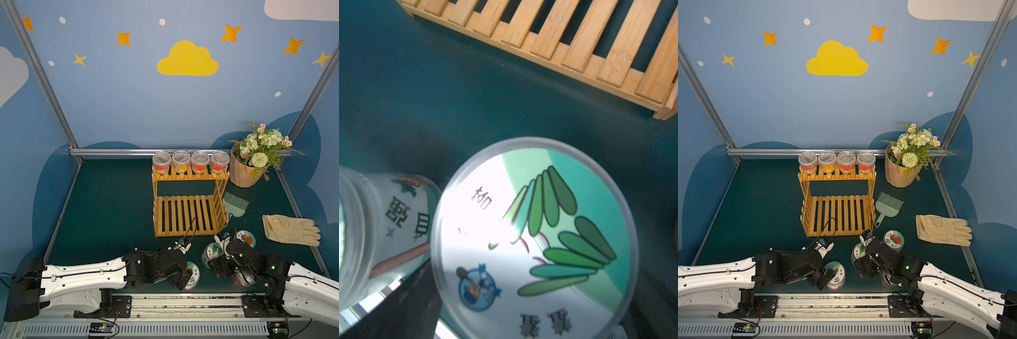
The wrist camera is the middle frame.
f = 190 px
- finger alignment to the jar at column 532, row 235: right 0 centimetres; up 3 centimetres
